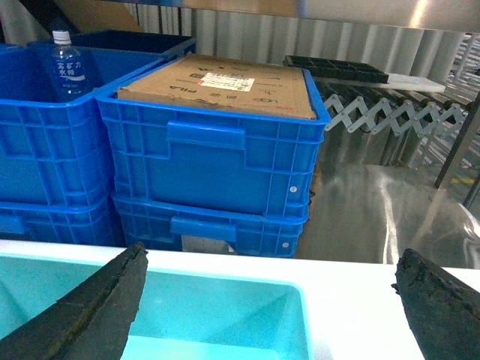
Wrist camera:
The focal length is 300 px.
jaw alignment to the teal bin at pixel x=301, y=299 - right: 4.0 cm, down: 15.2 cm
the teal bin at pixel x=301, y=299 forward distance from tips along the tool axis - 10.6 cm
